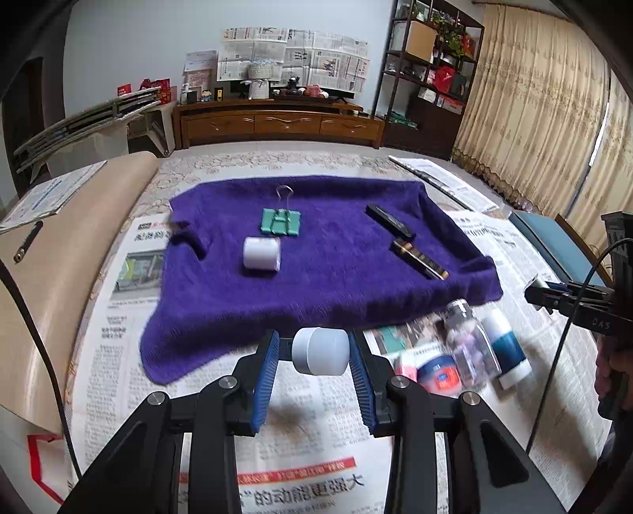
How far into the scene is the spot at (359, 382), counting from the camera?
84mm
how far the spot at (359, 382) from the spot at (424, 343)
143mm
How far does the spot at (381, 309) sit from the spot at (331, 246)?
104mm
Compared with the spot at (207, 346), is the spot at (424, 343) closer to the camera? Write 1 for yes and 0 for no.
0
